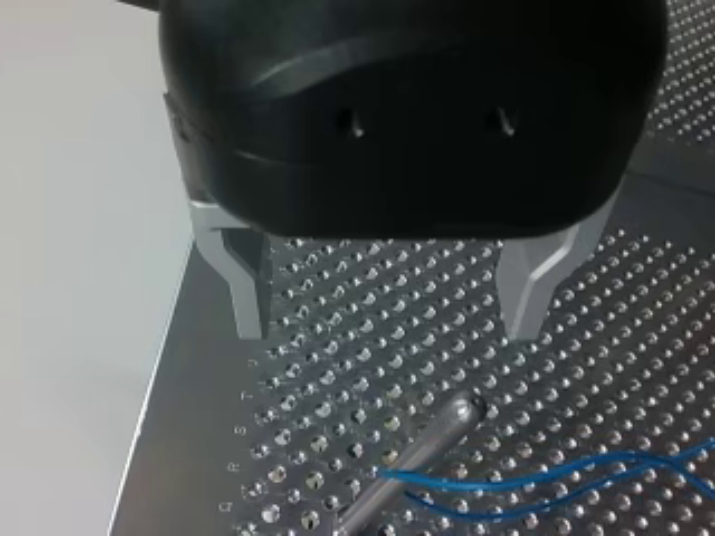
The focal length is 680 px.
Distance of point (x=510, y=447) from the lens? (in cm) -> 39.2 centimeters.
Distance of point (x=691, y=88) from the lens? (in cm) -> 66.5 centimeters.
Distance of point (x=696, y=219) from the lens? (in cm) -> 55.5 centimeters.
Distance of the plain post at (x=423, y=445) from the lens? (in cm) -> 24.0 centimeters.
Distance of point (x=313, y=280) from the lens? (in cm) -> 42.0 centimeters.
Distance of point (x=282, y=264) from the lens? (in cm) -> 42.0 centimeters.
